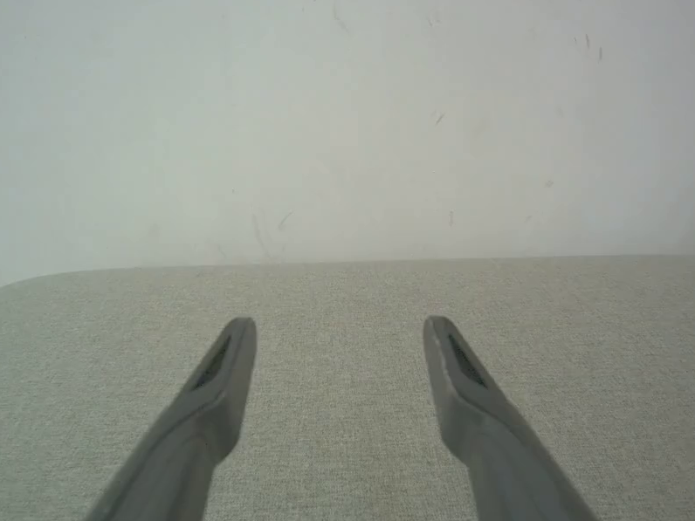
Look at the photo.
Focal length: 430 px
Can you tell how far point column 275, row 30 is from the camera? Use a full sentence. Seen from the camera, point column 275, row 30 lies at a depth of 0.476m.
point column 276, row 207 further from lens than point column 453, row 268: yes
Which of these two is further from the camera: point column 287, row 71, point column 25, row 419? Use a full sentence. In this photo, of point column 287, row 71 and point column 25, row 419, the more distant one is point column 287, row 71.
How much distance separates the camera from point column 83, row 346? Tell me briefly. The camera is separated from point column 83, row 346 by 0.331m.
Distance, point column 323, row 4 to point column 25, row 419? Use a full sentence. A straight line from point column 323, row 4 to point column 25, row 419 would be 0.458m long.
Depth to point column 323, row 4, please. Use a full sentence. Relative to the camera, point column 323, row 4 sits at a depth of 0.463m.
